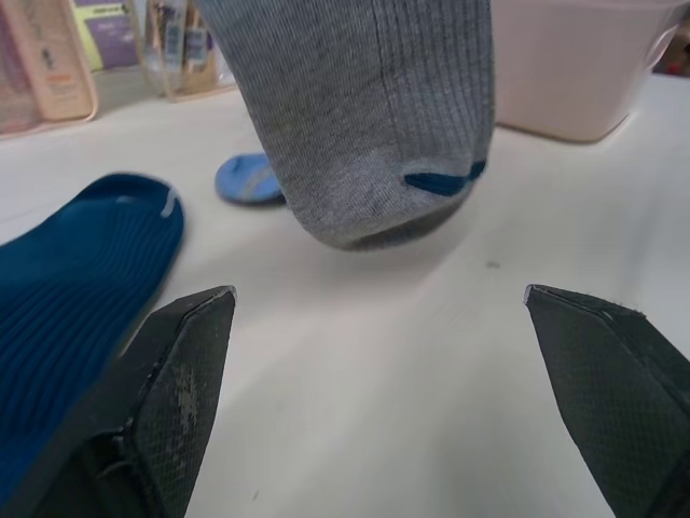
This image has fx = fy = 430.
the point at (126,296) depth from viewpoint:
18.7 centimetres
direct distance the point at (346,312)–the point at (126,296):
9.8 centimetres
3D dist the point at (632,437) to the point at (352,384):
10.1 centimetres
